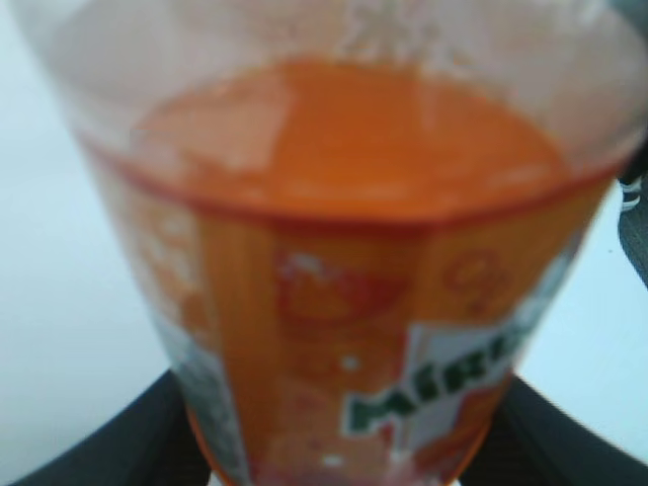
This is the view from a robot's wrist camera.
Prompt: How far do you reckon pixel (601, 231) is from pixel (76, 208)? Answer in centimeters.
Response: 25.0cm

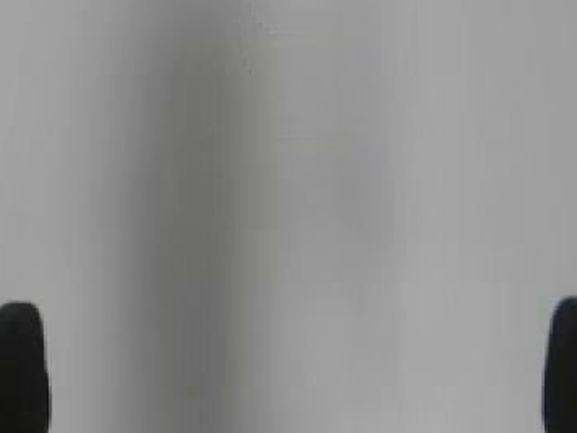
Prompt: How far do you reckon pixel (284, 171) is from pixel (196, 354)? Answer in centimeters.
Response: 9.5cm

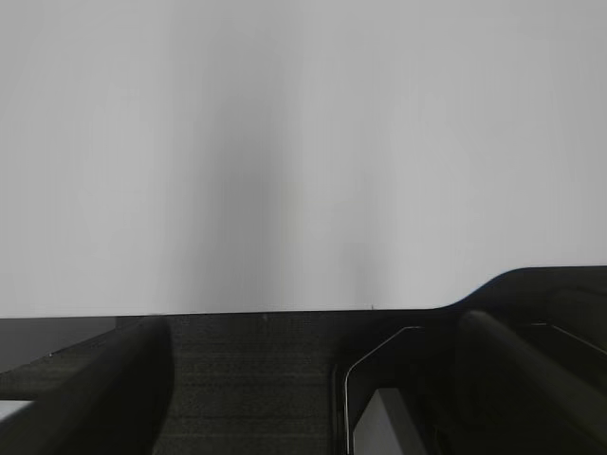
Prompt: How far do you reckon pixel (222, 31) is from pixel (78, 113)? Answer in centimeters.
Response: 11.2cm

